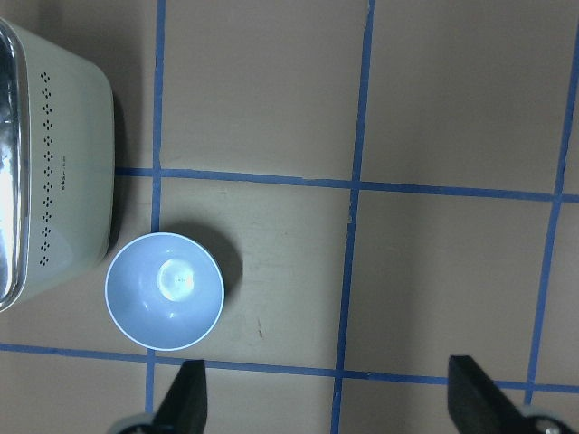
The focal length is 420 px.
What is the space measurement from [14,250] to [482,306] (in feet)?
1.643

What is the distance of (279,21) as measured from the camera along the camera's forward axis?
1.586 ft

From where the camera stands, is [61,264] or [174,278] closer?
[61,264]

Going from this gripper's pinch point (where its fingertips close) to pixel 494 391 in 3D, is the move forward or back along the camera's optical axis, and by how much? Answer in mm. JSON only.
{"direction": "back", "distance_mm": 41}

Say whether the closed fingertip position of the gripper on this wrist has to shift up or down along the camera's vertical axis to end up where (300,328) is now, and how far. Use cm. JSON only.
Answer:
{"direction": "down", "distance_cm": 8.0}

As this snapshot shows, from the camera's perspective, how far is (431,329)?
0.519 meters

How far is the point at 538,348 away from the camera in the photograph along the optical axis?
20.42 inches

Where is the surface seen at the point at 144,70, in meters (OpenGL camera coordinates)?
(-0.174, 0.174, -0.494)

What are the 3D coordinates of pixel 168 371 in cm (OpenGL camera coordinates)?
(-15.7, -19.5, -53.7)

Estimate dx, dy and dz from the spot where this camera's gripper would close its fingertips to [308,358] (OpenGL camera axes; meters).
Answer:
(0.008, -0.118, -0.367)

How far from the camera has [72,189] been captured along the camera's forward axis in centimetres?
41.0

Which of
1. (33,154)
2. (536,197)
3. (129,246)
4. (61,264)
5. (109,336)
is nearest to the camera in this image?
(33,154)

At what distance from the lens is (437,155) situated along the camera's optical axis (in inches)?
19.52

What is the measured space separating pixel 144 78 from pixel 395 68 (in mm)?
295

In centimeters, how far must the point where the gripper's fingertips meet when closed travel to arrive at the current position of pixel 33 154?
32.0

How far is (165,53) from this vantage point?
0.491 m

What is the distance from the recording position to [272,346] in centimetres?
52.8

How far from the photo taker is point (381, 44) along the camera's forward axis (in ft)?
1.586

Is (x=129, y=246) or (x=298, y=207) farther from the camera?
(x=298, y=207)

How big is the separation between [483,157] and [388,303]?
8.17 inches

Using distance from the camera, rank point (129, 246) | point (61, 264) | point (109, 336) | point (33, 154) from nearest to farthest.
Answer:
point (33, 154)
point (61, 264)
point (129, 246)
point (109, 336)

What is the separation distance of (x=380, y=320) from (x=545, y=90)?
33.2 centimetres

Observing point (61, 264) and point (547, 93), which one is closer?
point (61, 264)

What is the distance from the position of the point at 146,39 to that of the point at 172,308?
0.324 m

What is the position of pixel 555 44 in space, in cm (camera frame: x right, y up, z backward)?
(30.2, 20.0, -47.8)

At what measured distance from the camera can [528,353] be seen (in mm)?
520

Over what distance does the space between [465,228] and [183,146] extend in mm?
353
